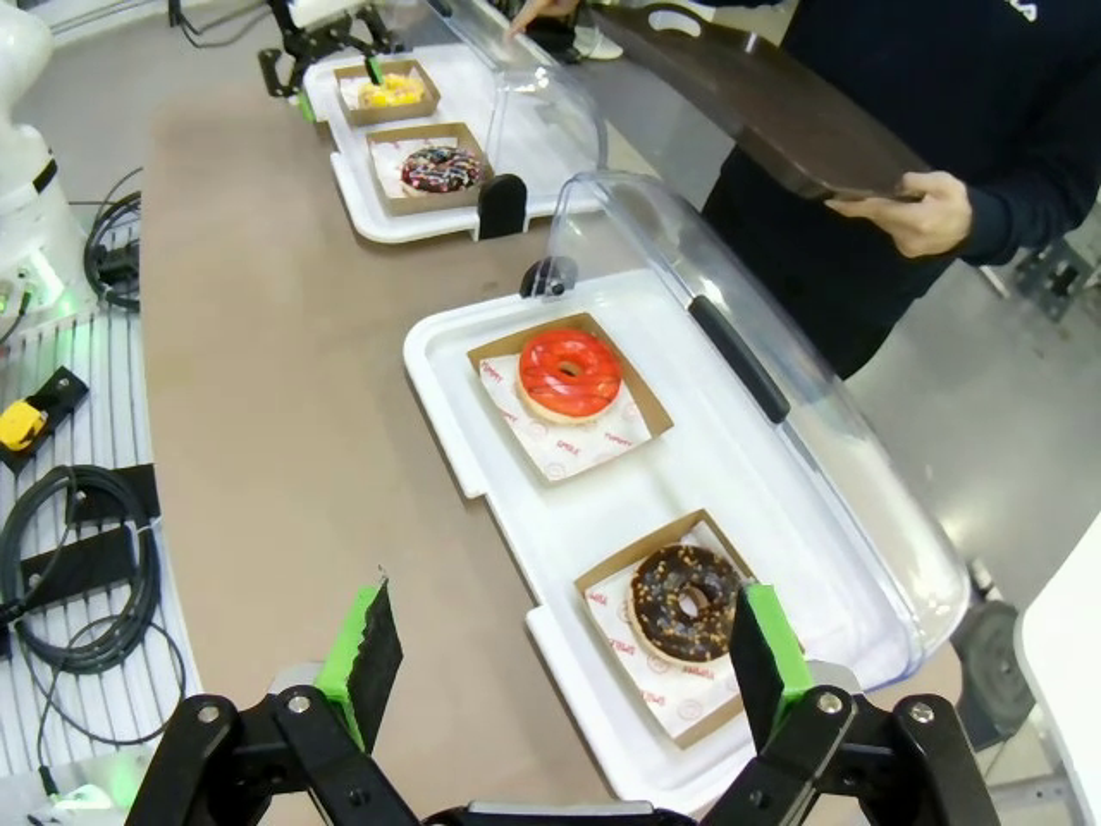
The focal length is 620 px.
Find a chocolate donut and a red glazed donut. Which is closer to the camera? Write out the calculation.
Chocolate donut: at (690, 575), depth: about 44.7 cm
Red glazed donut: at (572, 377), depth: about 52.9 cm
Depths: 44.7 < 52.9
Closer: chocolate donut
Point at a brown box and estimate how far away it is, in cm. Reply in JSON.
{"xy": [406, 67], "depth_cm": 81.5}
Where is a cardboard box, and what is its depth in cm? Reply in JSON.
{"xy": [701, 523], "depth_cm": 47.7}
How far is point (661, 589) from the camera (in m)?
0.438
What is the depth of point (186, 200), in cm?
63.0
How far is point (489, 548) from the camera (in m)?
0.472
